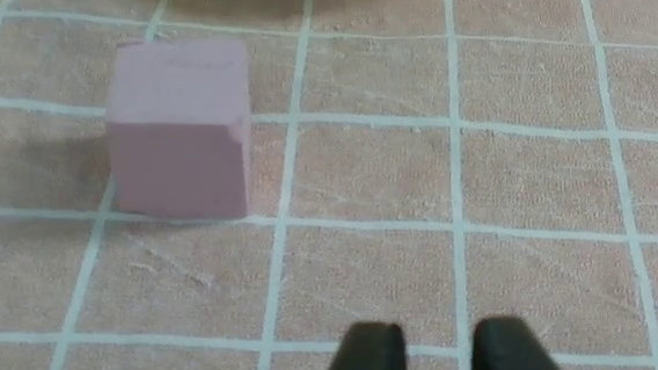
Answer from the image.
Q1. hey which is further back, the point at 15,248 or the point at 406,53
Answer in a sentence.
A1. Of the point at 15,248 and the point at 406,53, the one with the larger depth is the point at 406,53.

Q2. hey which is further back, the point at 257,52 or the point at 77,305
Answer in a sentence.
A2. Of the point at 257,52 and the point at 77,305, the one with the larger depth is the point at 257,52.

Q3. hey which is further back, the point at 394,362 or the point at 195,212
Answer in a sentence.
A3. Of the point at 394,362 and the point at 195,212, the one with the larger depth is the point at 195,212.

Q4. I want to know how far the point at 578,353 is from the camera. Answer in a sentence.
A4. Looking through the camera, the point at 578,353 is about 254mm away.

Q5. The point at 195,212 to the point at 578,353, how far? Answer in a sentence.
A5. The point at 195,212 and the point at 578,353 are 105mm apart.

